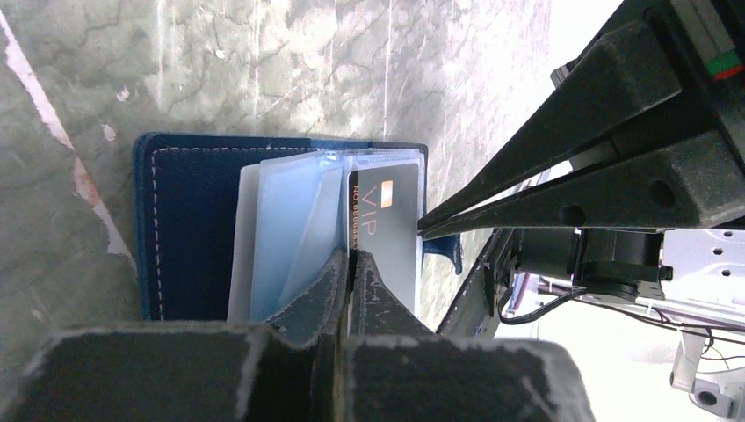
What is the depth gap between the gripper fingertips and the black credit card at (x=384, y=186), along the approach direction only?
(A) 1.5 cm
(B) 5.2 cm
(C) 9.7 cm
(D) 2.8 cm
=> D
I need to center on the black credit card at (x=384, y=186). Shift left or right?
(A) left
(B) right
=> B
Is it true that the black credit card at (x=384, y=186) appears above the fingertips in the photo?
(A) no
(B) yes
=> B
